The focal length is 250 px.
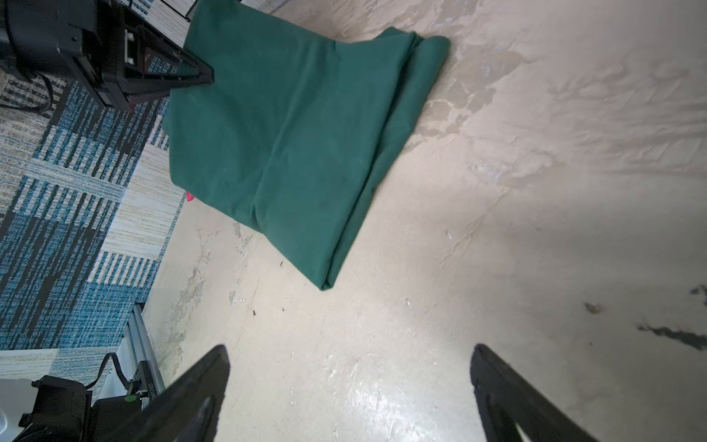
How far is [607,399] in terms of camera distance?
0.107 m

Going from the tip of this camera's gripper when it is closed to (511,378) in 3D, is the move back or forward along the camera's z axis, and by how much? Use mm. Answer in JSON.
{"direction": "back", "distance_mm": 21}

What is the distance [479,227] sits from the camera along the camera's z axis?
6.28 inches

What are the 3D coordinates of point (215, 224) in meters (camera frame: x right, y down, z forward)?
(-0.236, 0.010, 0.434)

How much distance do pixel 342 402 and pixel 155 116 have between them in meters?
0.709

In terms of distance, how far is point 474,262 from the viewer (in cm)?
15.6

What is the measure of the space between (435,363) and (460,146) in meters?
0.141

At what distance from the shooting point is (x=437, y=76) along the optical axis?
0.701 feet

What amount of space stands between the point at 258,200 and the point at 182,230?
1.203ft

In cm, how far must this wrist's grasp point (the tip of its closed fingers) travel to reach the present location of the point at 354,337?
10.8

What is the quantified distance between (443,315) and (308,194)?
6.31 inches

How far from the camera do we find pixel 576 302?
122 millimetres

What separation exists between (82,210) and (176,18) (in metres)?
0.460

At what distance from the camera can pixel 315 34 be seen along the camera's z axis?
273mm

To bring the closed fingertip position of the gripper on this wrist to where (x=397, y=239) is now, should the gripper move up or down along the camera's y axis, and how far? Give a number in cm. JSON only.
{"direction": "up", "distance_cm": 3.5}

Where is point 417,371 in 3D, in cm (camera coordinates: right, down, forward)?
(4.3, 9.2, 15.9)

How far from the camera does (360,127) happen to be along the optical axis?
230 millimetres

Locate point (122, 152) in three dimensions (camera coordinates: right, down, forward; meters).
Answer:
(-0.516, -0.142, 0.560)

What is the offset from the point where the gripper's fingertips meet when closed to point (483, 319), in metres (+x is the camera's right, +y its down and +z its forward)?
(0.079, 0.005, 0.050)

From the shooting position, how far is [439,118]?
0.659 feet

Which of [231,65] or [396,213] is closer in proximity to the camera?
[396,213]

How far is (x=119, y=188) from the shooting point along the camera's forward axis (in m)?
0.568

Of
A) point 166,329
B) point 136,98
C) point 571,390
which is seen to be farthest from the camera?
point 166,329

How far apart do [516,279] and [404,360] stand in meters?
0.085

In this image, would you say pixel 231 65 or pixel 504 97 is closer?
pixel 504 97

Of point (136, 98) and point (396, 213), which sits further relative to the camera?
point (136, 98)

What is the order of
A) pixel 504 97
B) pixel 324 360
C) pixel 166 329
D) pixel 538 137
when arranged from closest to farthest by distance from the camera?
pixel 538 137
pixel 504 97
pixel 324 360
pixel 166 329
